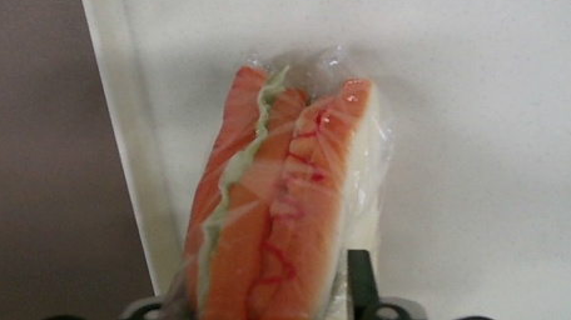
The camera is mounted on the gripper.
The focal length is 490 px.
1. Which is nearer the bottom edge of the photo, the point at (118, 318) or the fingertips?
The point at (118, 318) is nearer the bottom of the photo than the fingertips.
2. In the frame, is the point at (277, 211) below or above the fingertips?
In the frame, the point at (277, 211) is above the fingertips.
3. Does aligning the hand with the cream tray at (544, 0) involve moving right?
Yes
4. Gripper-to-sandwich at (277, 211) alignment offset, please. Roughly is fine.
Move 0.00 meters to the left and 0.03 meters up.
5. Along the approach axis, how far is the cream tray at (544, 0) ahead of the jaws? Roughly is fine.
About 0.03 meters along the axis.
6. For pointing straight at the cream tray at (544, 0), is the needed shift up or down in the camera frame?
Should be up.
